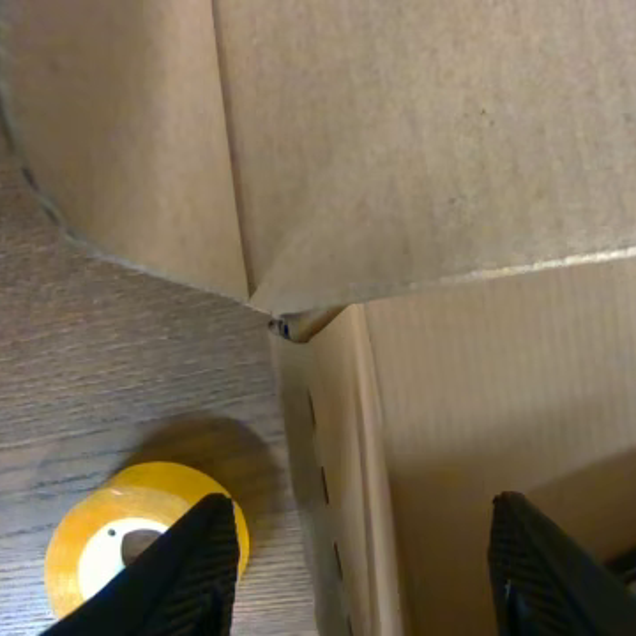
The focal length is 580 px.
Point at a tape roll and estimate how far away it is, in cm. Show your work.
Position in the image: (151, 493)
Edge pixels: (46, 577), (193, 470)
Span in pixels = √((193 - 46)² + (577 - 470)²) = 182 px
Real span ≈ 5.0 cm
Depth = focal length × real span / span in pixels = 580 × 5.0 / 182 = 15.9 cm
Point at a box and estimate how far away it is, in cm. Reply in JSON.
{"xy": [331, 156], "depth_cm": 7.1}
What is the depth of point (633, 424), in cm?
17.0
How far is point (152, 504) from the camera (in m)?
0.160
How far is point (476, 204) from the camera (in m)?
0.070
